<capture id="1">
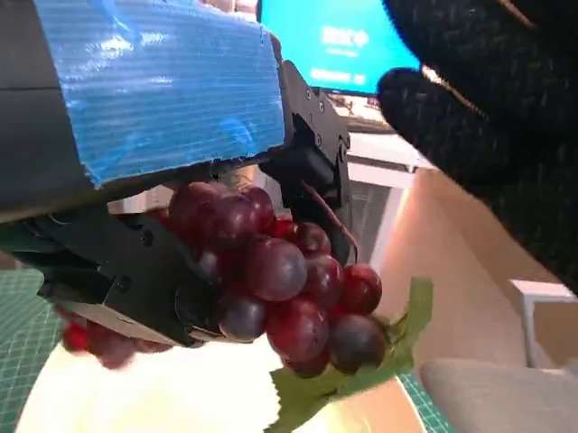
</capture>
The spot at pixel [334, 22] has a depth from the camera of 106 centimeters.
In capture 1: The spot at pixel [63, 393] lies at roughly 21 centimeters from the camera.
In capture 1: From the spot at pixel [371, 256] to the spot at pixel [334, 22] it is 91 centimeters.
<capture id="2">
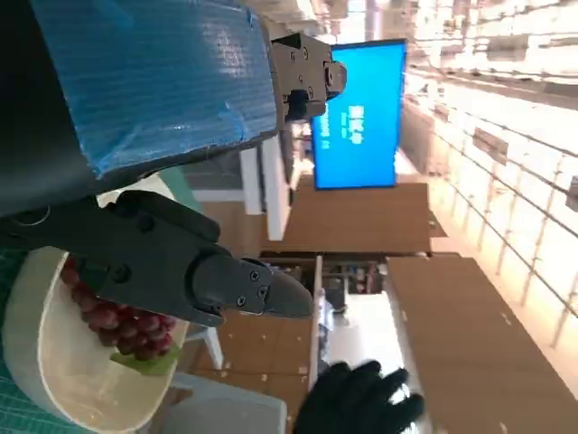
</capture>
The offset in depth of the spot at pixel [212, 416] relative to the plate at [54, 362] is 73 centimeters.
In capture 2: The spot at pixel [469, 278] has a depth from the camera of 274 centimeters.
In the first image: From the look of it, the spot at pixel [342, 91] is 115 centimeters from the camera.
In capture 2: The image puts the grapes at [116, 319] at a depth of 31 centimeters.
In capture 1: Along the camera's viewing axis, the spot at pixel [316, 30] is 106 centimeters out.
